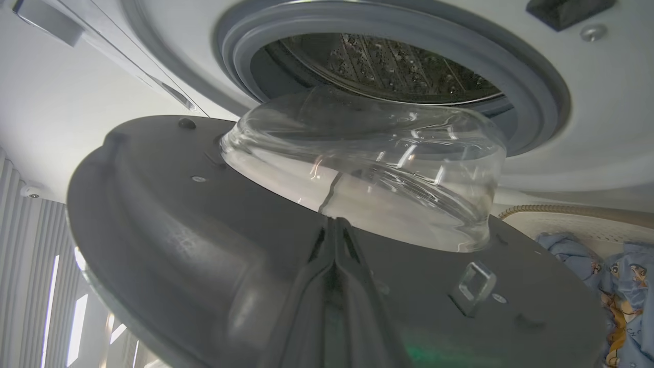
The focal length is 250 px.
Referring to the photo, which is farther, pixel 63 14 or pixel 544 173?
pixel 544 173

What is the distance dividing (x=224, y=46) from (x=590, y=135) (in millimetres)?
313

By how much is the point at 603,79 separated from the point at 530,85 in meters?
0.04

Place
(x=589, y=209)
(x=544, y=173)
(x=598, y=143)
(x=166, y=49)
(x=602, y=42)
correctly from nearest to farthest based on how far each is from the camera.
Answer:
1. (x=602, y=42)
2. (x=598, y=143)
3. (x=166, y=49)
4. (x=544, y=173)
5. (x=589, y=209)

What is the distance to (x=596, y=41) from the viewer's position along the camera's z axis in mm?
104

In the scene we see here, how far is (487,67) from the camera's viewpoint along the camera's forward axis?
0.15m

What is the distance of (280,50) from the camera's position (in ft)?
1.07

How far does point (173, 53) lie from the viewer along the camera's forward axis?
26.8 centimetres

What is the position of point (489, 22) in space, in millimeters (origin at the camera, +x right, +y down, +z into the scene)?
(78, -77, 121)

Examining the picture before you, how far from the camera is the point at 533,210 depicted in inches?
17.43

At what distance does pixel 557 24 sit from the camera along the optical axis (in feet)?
0.34

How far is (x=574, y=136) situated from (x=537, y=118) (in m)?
0.05

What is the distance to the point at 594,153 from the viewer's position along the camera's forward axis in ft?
0.73

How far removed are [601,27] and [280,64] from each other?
0.999 ft

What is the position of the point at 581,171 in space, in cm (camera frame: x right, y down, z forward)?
(27.8, -1.1, 27.1)

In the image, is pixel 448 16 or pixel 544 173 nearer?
pixel 448 16

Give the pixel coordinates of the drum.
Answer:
(389, 66)

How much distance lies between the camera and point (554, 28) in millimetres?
106
